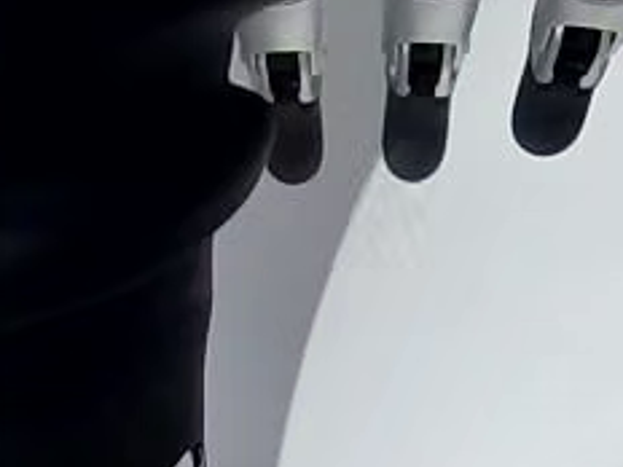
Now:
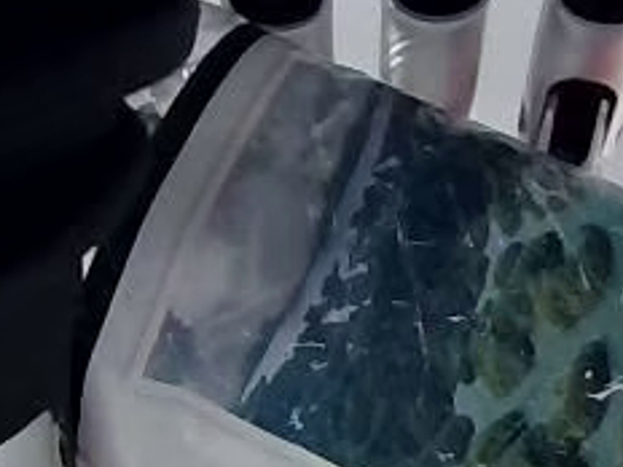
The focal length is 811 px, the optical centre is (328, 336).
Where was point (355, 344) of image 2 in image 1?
moved
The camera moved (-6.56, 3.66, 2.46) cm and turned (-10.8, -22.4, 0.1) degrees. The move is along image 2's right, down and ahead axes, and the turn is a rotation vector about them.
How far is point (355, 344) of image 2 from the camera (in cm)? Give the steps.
In image 1: it moved, so can't triangulate
Depth by eye ≈ 8.0 cm
